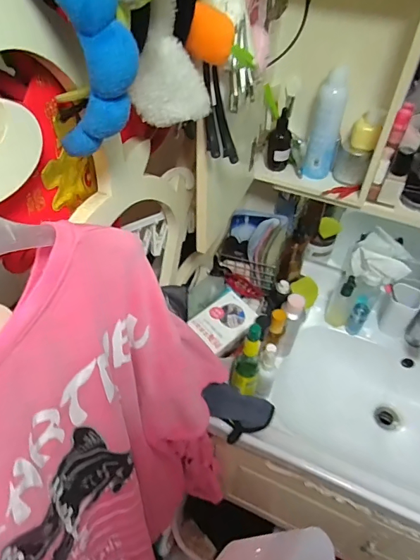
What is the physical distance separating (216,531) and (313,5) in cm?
127.1

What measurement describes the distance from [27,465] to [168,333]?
231 mm

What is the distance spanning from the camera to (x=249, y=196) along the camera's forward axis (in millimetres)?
1064

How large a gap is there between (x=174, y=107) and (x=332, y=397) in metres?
0.84

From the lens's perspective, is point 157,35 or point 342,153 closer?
point 157,35

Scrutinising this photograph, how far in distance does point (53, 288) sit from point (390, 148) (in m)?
0.65

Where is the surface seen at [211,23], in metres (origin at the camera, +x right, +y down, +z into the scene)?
(0.001, -0.247, 0.402)

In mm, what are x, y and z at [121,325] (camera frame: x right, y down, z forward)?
(-106, 54, 499)

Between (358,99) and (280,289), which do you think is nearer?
(358,99)

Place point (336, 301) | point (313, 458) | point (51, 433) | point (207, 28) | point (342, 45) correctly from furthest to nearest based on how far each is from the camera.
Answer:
point (336, 301) > point (313, 458) > point (342, 45) > point (51, 433) > point (207, 28)

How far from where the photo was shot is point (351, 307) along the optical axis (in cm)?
99.3

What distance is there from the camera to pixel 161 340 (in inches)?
22.69

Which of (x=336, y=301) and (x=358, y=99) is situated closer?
(x=358, y=99)

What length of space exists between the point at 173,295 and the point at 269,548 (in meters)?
0.40

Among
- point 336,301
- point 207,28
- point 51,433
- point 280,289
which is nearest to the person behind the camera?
point 207,28

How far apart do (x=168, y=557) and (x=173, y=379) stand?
0.85 m

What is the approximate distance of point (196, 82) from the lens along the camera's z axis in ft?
1.34

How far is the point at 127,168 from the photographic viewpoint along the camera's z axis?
0.50m

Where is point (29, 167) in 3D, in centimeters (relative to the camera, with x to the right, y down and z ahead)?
(-15.0, -9.4, 34.7)

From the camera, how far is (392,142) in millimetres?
772

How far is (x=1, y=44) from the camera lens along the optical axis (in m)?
0.29

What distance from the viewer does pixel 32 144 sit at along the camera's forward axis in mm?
341

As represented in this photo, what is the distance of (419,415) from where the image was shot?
1022mm
